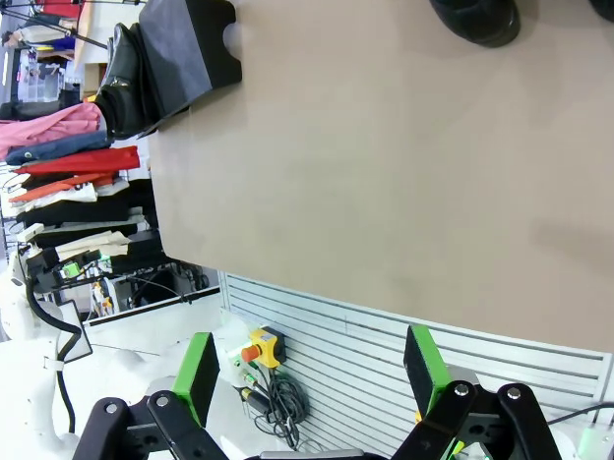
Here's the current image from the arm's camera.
Question: Estimate how far from the lens the loose shoe at x=477, y=14 is. Answer in a sentence.
Answer: The photo places the loose shoe at x=477, y=14 at a depth of 0.213 metres.

Question: Give me the depth of the spot at x=248, y=122. Answer in a sentence.
Answer: Relative to the camera, the spot at x=248, y=122 sits at a depth of 0.575 metres.

Question: the depth at the spot at x=129, y=264? Answer in a sentence.
Answer: The camera sees the spot at x=129, y=264 at a depth of 2.759 metres.

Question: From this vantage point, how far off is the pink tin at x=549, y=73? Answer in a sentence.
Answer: I can't tell, because I don't see any pink tin.

